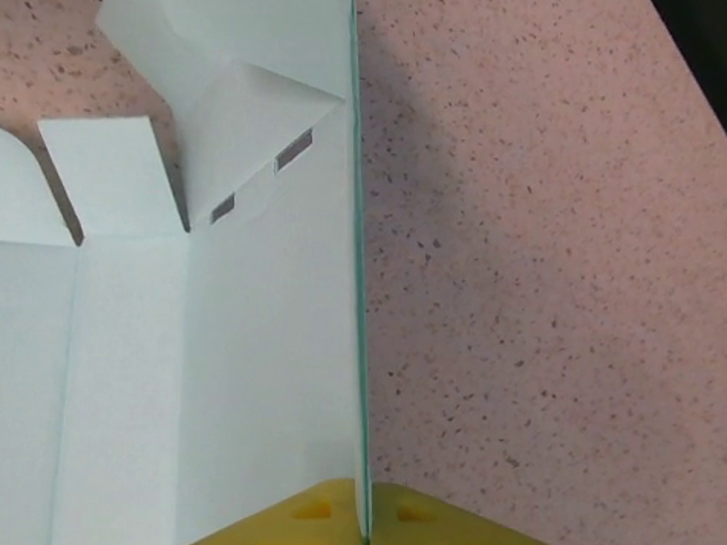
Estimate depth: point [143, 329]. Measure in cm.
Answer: 20.8 cm, roughly.
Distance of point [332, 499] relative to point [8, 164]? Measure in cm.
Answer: That's roughly 17.7 cm.
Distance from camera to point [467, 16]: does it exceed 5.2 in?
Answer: Yep
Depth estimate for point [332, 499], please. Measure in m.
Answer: Estimated at 0.082 m.
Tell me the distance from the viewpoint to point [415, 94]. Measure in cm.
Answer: Depth: 29.8 cm.
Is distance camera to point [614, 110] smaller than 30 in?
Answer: Yep
